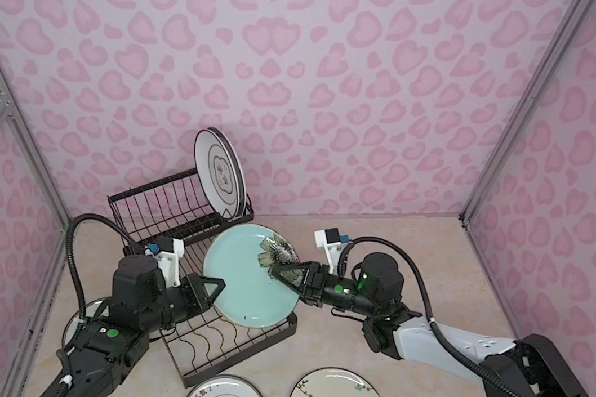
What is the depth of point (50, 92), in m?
0.965
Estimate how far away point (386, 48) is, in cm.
90.6
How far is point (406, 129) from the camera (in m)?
1.053
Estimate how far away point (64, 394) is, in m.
0.492
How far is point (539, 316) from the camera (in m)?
0.996
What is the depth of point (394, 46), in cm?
90.0
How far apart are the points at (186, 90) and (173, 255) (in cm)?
45.8
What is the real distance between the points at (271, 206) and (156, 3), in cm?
59.3
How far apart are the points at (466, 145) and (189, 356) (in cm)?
87.3
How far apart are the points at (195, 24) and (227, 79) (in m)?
0.133
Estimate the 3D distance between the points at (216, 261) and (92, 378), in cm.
32.4
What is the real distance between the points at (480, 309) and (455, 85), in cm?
53.6
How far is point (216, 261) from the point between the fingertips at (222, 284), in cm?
4.4
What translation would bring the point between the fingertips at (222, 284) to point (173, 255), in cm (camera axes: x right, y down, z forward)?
-8.1, -5.3, -5.7
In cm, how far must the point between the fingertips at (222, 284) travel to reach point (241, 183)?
20.6
